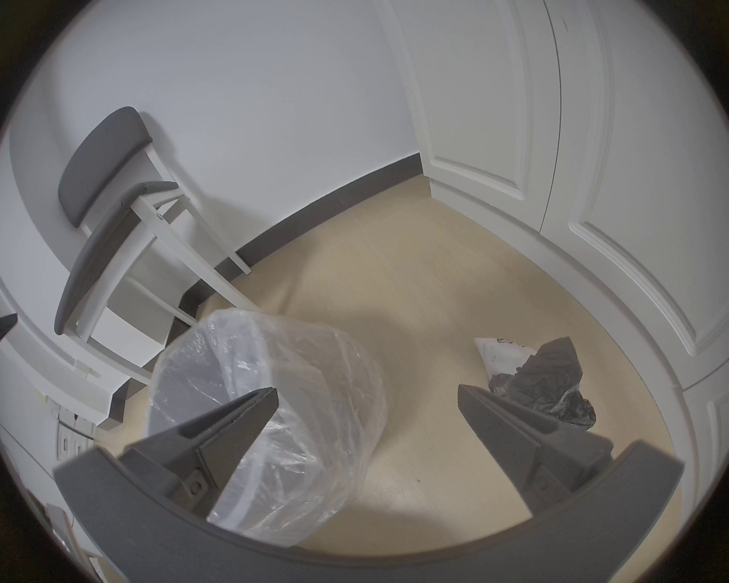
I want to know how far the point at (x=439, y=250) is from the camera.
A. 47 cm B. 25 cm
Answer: A.
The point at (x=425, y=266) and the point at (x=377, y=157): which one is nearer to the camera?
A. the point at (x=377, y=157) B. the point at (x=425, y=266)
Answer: B.
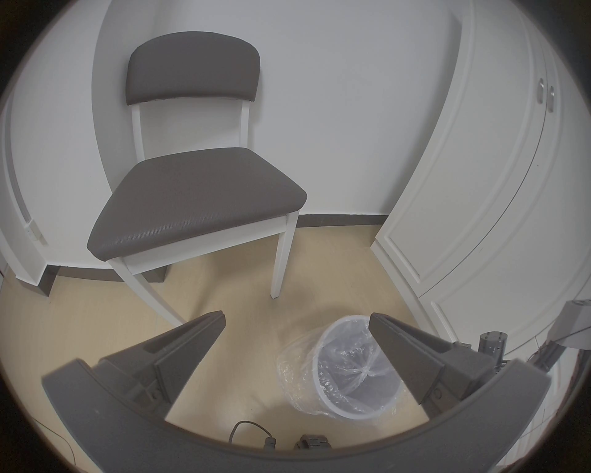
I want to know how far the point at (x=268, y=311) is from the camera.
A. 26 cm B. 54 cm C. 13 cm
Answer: B.
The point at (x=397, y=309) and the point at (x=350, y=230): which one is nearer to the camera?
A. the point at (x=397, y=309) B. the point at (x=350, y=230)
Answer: A.
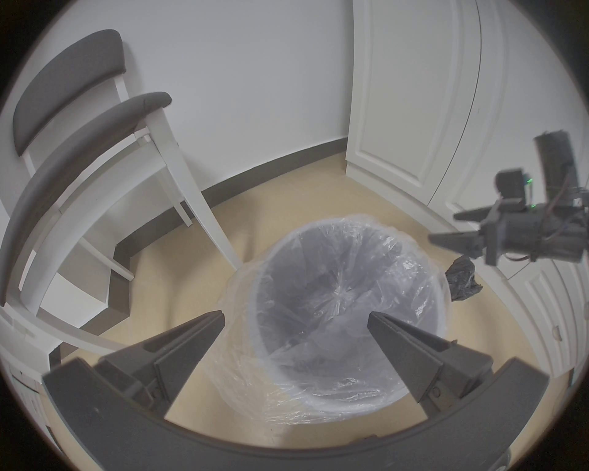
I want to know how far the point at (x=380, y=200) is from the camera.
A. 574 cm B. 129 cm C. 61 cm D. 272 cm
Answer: C.
